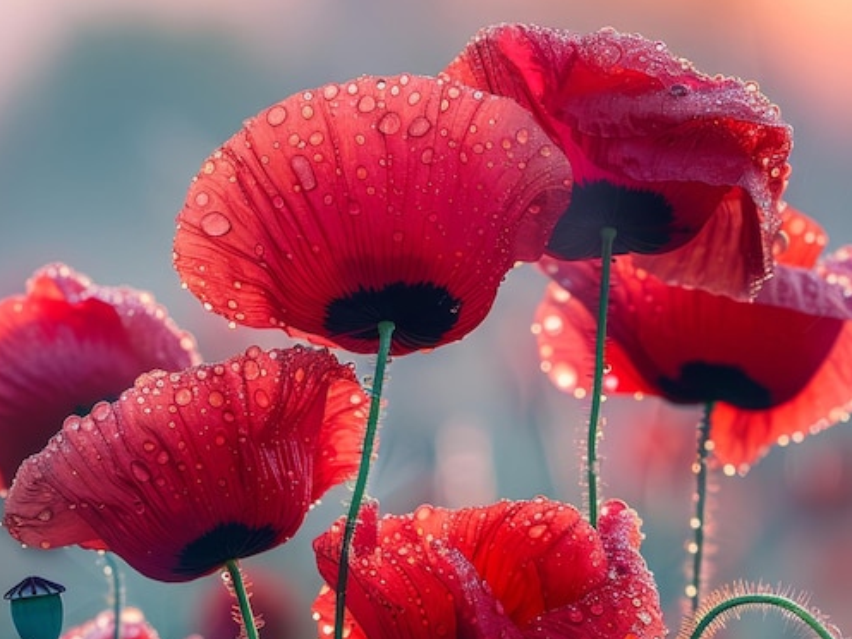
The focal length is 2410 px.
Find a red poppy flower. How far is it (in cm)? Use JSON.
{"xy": [371, 212], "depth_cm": 40.3}
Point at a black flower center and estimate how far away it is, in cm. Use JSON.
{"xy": [397, 308], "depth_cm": 41.7}
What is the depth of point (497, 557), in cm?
41.8
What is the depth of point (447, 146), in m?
0.394
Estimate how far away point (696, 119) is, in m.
0.416
